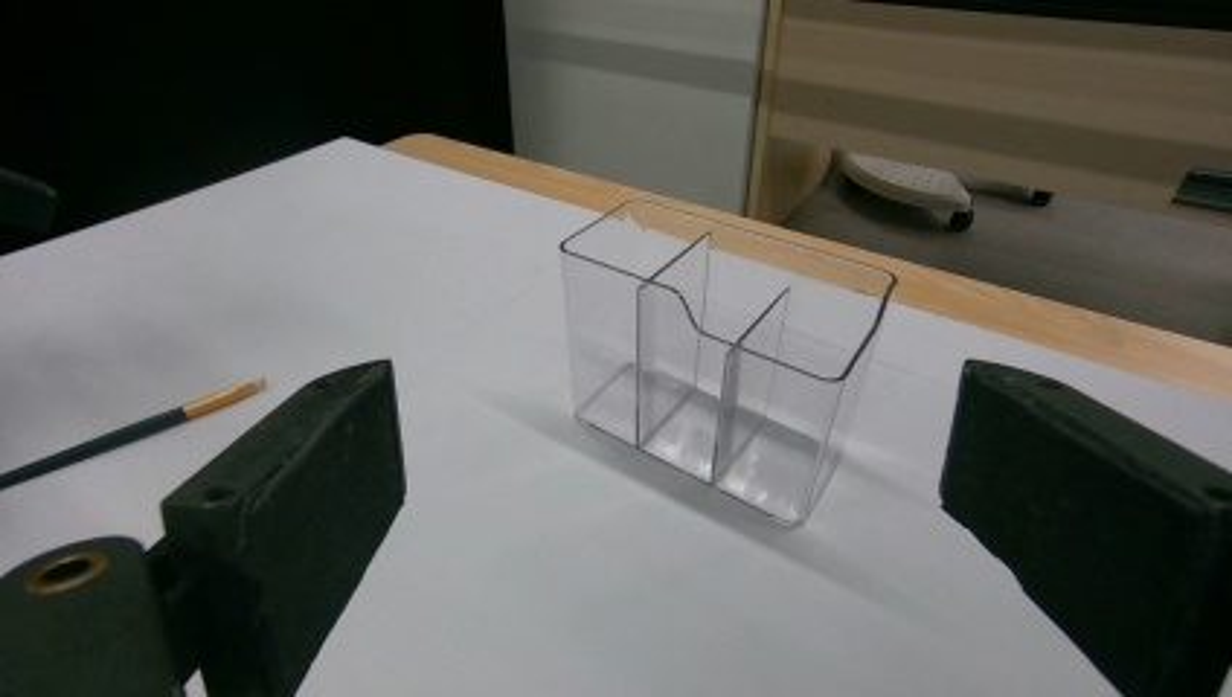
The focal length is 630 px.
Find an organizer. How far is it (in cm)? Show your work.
Location: (724, 320)
Endpoints: (667, 462), (738, 231)
Size in the image = √((738 − 667)² + (462 − 231)²) = 242 px
True size ≈ 11.0 cm
Depth = focal length × true size / size in the image = 630 × 11.0 / 242 = 28.6 cm
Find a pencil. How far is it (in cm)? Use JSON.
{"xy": [225, 399], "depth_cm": 33.8}
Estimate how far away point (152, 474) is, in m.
0.30
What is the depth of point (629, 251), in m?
0.31
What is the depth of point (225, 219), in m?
0.52
